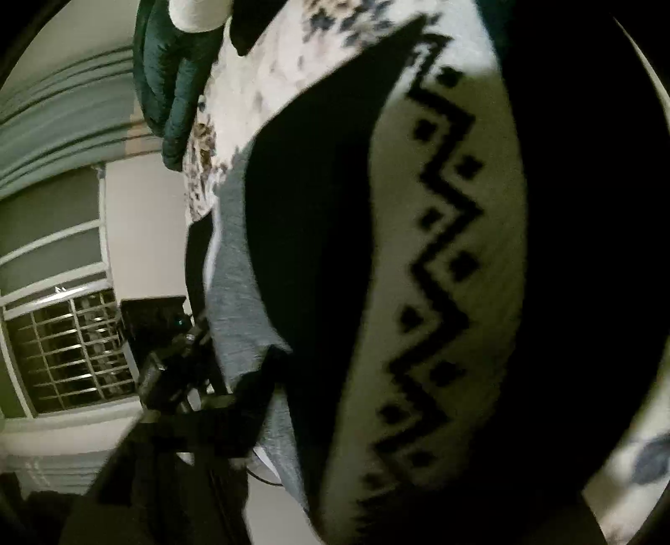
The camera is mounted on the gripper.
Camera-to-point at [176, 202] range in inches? Approx. 43.3 inches
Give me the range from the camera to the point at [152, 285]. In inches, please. Approx. 41.7 inches
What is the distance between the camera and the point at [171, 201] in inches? Approx. 42.8 inches
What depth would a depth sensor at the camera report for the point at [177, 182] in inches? Approx. 42.9 inches
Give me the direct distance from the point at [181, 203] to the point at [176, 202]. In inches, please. Approx. 1.1 inches
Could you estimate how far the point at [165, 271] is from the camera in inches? Approx. 42.9 inches
